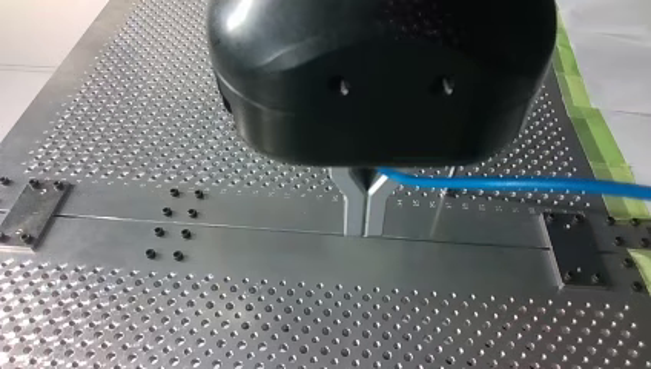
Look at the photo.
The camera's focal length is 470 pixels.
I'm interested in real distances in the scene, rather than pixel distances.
**Question:** Give me the direct distance from point (562, 257) to point (524, 174).
**Answer:** Close to 13.0 cm.

**Question:** Give me the direct distance from point (125, 74) to point (198, 54).
**Answer:** Close to 11.9 cm.

**Question:** Give me the direct distance from point (169, 306) to point (255, 351).
**Answer:** Close to 10.2 cm.

**Question:** Where along the depth axis is point (169, 306), counting from the camera?
**Answer:** I'd estimate 47.4 cm.

